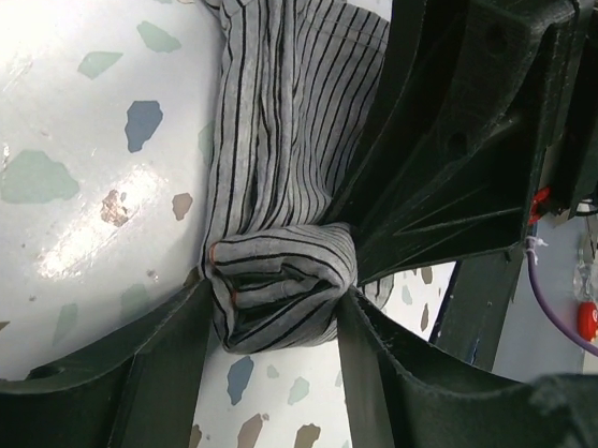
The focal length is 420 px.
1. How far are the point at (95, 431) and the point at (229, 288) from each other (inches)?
I'd say 3.6 in.
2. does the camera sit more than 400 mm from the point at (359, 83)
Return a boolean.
false
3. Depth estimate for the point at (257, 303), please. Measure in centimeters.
About 15.0 cm.
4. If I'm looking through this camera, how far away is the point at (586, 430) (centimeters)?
Depth: 3.1 cm.
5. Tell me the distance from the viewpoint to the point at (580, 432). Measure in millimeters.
It's 31 mm away.
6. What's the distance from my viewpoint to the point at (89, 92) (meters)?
Maybe 0.123 m.
